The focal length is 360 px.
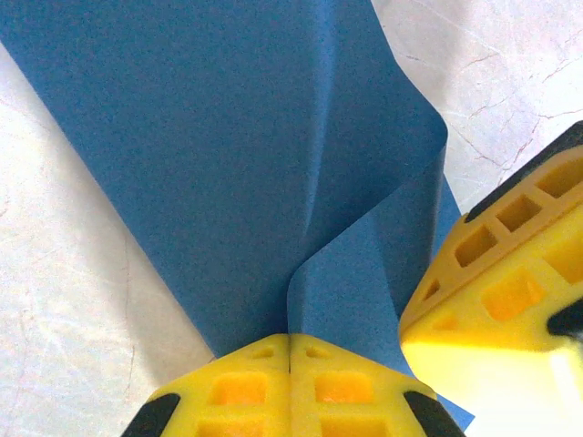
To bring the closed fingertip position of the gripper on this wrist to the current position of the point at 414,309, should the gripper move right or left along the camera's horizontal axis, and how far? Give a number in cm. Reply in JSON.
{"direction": "right", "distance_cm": 3.1}

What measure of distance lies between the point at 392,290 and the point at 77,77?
9.4 centimetres

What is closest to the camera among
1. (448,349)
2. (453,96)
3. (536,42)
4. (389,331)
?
(448,349)

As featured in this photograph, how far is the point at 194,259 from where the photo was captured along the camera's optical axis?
83 mm

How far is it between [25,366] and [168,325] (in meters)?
0.03

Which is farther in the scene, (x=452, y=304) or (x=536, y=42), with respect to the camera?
(x=536, y=42)

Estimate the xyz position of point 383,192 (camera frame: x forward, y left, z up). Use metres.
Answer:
(0.110, -0.030, 0.008)

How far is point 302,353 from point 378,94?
7.9 centimetres

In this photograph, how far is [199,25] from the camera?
84 millimetres

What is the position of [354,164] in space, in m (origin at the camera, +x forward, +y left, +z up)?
(0.105, -0.020, 0.016)

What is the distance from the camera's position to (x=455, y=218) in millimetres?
124

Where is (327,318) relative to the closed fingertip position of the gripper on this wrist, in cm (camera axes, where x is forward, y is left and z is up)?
(0.4, -1.0, 0.9)

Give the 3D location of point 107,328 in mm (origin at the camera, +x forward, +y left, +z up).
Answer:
(76, 38, -23)

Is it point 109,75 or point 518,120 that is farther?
point 518,120

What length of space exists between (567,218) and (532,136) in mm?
103

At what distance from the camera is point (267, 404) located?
0.06 meters

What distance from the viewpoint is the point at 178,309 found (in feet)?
0.27

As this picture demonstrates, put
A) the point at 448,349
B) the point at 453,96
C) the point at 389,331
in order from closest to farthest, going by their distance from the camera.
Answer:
the point at 448,349, the point at 389,331, the point at 453,96

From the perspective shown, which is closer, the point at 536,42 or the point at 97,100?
the point at 97,100

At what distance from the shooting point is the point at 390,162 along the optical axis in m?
0.11

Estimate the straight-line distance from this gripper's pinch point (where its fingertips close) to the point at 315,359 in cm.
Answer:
1.9

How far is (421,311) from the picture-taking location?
0.08 meters

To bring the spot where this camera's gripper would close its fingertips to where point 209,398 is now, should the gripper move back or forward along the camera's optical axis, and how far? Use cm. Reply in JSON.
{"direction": "back", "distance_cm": 2.8}

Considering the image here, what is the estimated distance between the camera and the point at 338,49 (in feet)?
0.34

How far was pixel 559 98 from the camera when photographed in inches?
6.31

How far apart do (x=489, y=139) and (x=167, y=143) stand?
120 mm

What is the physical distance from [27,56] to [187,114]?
32mm
